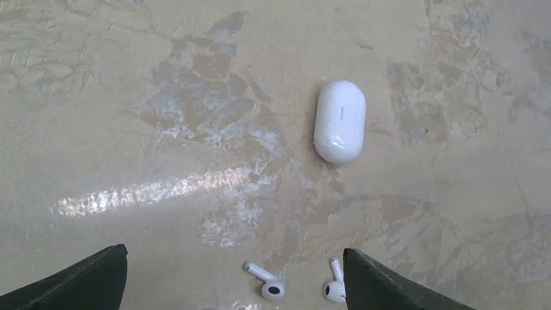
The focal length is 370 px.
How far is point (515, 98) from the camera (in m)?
0.434
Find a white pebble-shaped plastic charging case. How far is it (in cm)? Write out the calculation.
Pixel: (339, 136)
Endpoints: (335, 163), (345, 81)
Size in the image = √((345 - 335)² + (163 - 81)²) = 83 px
Actual size ≈ 6.3 cm
Depth = focal length · actual size / size in the image = 370 · 6.3 / 83 = 28.1 cm
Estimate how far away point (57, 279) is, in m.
0.105
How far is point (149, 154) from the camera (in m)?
0.228
